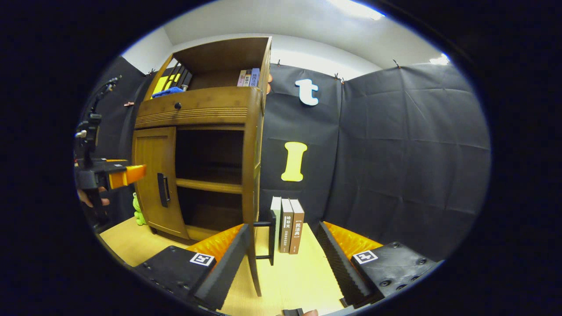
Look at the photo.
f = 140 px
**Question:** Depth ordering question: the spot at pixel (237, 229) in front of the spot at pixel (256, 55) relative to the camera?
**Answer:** yes

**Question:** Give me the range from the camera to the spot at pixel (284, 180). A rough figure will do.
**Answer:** 1.01 m

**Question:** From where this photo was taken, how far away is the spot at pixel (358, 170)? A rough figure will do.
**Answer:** 0.92 m

